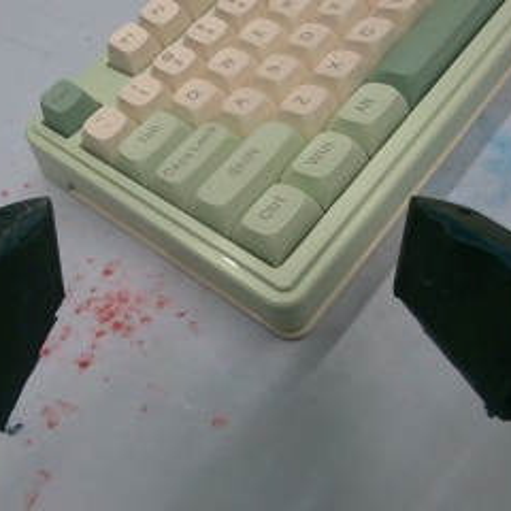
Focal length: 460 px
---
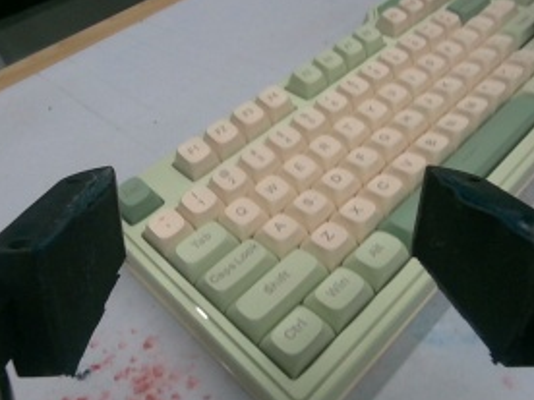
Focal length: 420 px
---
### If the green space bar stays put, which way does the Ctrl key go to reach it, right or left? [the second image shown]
right

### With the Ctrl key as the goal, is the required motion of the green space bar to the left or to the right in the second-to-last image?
left

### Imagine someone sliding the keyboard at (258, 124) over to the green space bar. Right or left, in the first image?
right

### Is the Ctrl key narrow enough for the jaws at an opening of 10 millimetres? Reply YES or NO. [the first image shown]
NO

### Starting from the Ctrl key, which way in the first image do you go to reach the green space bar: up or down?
up

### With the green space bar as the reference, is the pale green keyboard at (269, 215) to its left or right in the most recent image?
left

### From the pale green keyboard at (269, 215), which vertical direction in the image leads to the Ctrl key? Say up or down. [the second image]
down

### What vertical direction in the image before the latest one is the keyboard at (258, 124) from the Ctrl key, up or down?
up

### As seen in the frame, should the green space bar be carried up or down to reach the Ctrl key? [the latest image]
down

